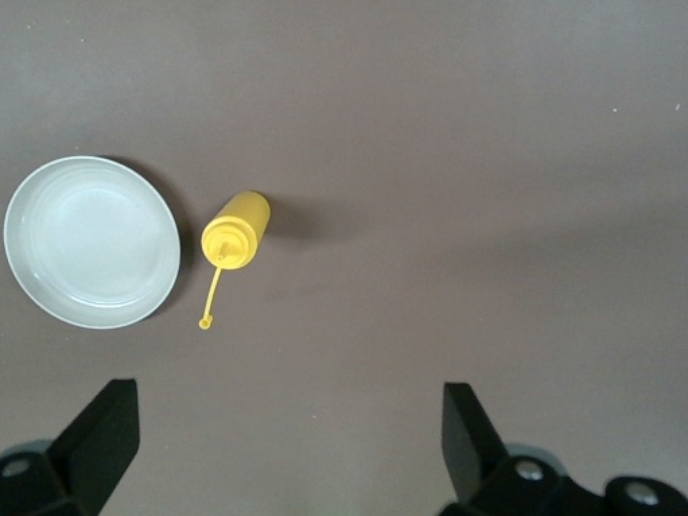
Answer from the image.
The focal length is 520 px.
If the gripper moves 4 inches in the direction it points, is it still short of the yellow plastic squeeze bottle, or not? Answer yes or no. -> Yes.
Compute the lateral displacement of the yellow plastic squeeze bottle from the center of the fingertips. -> 2.7 inches left.
